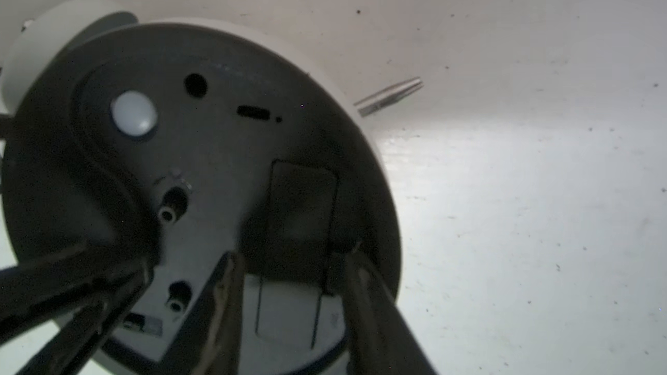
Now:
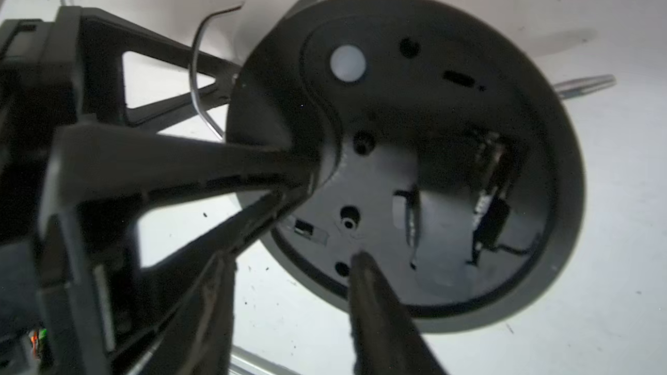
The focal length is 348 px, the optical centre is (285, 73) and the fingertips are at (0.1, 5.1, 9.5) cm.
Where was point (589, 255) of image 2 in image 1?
[481, 274]
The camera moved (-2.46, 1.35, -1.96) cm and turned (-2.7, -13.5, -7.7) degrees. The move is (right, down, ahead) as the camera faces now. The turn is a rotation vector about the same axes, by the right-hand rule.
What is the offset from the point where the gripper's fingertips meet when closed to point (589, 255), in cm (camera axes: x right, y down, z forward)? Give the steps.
Match in image 1: (481, 274)
Lens distortion: small
With the camera's turn undone = (481, 274) rotated by (2.7, 13.5, 7.7) degrees = (564, 318)
Shift in y = 318 − 255 = 63 px
Pixels from centre = 318 − 73 = 245 px
Depth = (focal length × move down − pixels from centre × move ahead) / shift = (348 × 1.35 − 245 × (-1.96)) / 63 = (469.8 − (-480.2)) / 63 = 950 / 63 = 15.1 cm
Right of the camera ≈ 13.3 cm
Down from the camera ≈ 7.4 cm
From the fingertips = (right, down, depth) − fingertips = (13.3, 7.4, 15.1) − (0.1, 5.1, 9.5) = (13.2, 2.3, 5.6) cm
If I closed now, would that point be between the fingertips? no
